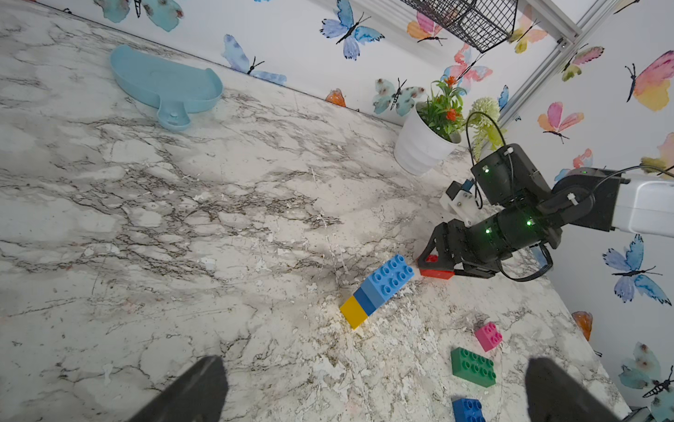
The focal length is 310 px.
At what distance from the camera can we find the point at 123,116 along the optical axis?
44.9cm

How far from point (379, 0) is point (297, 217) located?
463mm

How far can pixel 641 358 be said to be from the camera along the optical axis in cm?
60.9

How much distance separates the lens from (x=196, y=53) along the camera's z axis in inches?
24.80

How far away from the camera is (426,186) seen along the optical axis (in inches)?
27.25

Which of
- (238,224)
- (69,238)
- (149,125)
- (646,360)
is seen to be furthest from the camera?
(646,360)

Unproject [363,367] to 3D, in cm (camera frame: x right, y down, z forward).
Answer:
(3.5, 17.7, 38.9)

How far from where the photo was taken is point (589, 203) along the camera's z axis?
303 mm

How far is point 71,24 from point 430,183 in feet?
2.246

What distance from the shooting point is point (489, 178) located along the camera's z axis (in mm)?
386

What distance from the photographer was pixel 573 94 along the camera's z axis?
764 mm

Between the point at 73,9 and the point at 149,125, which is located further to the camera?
the point at 73,9

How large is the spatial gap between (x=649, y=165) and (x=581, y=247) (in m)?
0.225

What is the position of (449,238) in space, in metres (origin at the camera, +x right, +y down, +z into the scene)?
(0.169, 0.038, 0.449)

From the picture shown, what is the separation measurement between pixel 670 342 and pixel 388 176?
65.4cm

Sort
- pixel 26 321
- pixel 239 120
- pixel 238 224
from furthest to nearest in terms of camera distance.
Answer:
pixel 239 120 > pixel 238 224 > pixel 26 321

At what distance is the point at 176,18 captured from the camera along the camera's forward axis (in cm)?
58.3

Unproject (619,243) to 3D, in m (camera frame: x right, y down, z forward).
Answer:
(0.653, 0.070, 0.652)

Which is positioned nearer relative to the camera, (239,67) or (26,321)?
(26,321)

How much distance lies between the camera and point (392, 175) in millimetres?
659

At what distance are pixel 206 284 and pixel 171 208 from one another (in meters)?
0.102

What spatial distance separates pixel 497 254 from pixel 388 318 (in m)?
0.174

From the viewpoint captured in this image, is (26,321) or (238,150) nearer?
(26,321)
